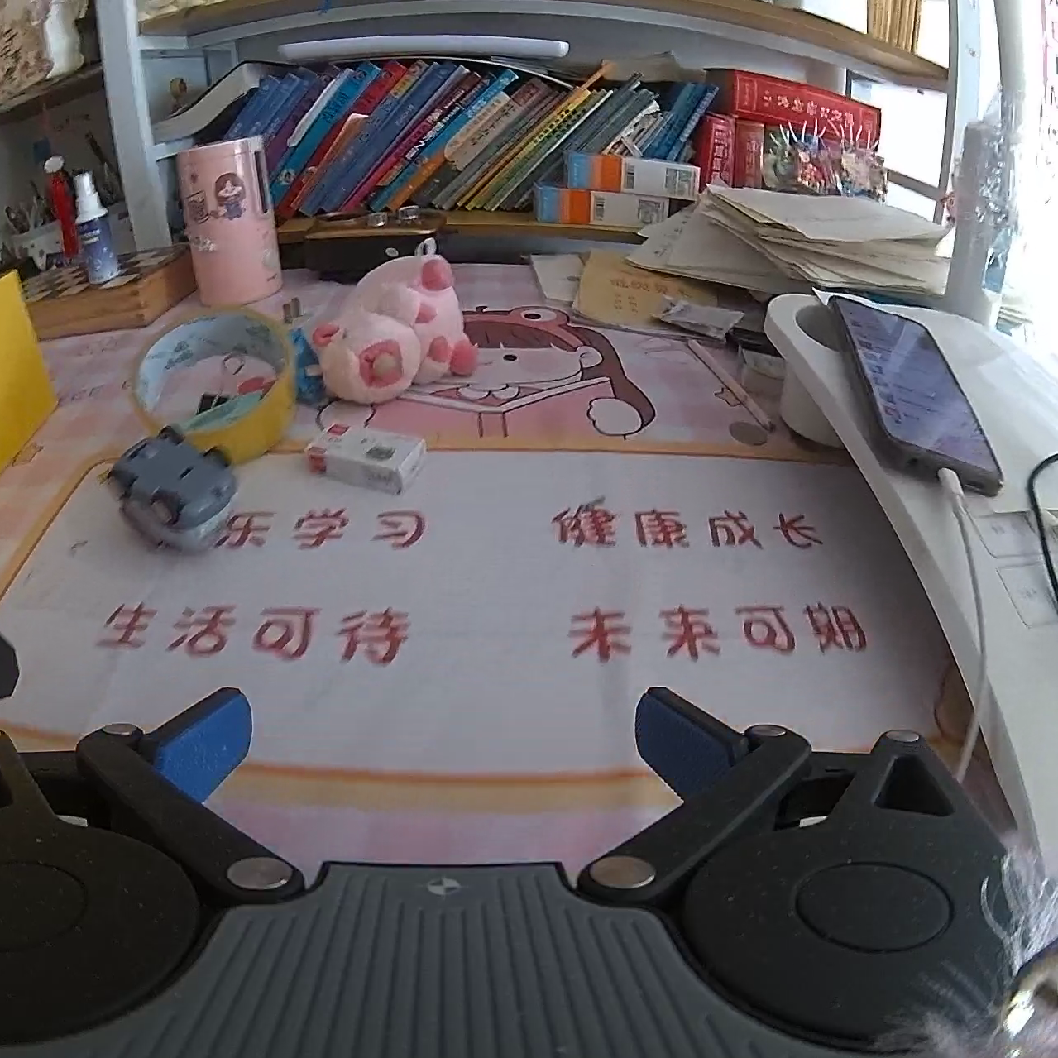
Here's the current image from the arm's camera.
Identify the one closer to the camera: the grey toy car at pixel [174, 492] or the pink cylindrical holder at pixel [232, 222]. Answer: The grey toy car.
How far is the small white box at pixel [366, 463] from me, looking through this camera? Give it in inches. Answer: Approximately 11.9 in.
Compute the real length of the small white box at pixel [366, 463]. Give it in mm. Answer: Approximately 60 mm.
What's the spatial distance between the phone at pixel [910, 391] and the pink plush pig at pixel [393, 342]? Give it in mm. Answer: Approximately 290 mm.
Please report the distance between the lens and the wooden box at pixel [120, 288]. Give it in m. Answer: Approximately 0.504 m.
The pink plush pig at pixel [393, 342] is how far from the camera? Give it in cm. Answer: Approximately 34.7 cm.
